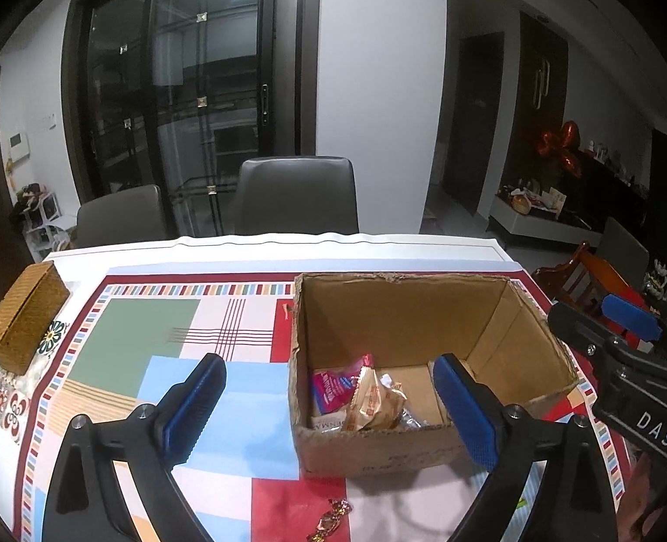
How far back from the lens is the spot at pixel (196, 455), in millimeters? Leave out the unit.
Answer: 214
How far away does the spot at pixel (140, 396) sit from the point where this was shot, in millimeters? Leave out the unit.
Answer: 259
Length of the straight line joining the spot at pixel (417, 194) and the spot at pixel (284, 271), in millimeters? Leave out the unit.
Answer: 1086
